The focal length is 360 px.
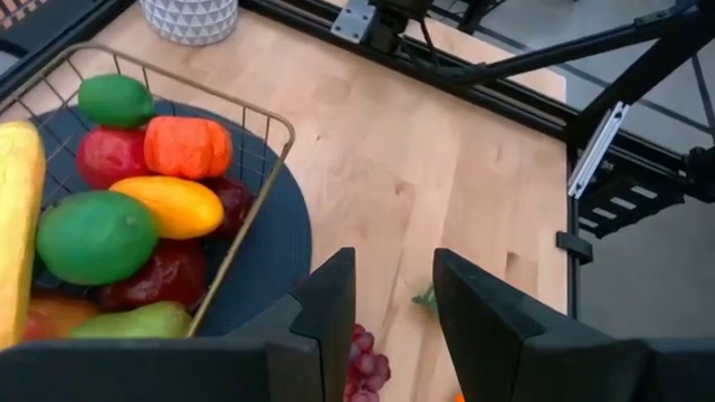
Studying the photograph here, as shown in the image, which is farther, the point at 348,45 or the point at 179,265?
the point at 348,45

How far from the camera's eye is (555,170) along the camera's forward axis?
1.915ft

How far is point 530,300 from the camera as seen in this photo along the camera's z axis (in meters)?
0.07

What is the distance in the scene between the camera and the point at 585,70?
226.1cm

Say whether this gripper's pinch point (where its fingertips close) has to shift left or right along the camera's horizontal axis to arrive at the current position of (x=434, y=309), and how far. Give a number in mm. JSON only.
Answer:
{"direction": "right", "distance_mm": 70}

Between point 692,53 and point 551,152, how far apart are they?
0.21 meters

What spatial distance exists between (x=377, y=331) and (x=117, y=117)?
0.33 metres

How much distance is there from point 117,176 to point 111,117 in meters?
0.06

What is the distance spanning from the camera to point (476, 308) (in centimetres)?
7.4

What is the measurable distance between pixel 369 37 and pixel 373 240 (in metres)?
0.35

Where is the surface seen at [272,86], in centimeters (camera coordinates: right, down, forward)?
(-12.8, -17.0, 52.2)

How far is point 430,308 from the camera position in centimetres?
39.4

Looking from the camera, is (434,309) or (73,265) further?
(434,309)

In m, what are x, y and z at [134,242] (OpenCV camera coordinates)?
(-0.156, 0.027, 0.249)

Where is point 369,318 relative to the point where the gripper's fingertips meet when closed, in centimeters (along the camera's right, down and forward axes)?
(0.0, 10.7, 29.0)

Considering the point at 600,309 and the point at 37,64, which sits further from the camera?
the point at 600,309

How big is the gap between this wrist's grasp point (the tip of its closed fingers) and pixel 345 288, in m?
0.03

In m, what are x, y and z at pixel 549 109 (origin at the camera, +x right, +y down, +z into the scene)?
(0.329, -0.165, 0.627)

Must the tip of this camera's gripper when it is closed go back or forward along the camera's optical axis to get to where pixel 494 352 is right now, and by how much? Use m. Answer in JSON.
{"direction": "back", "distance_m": 0.042}

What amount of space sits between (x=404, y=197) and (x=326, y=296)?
42.0 cm

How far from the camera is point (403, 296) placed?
422 mm

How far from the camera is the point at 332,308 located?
0.227ft

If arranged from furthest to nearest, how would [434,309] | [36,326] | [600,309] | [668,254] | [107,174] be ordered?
[668,254] → [600,309] → [434,309] → [107,174] → [36,326]

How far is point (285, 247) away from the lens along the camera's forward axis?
0.41m

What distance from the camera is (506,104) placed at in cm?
60.4

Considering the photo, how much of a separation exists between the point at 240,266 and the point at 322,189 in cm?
13.8

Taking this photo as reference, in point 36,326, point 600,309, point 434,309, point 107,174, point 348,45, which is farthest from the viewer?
point 600,309
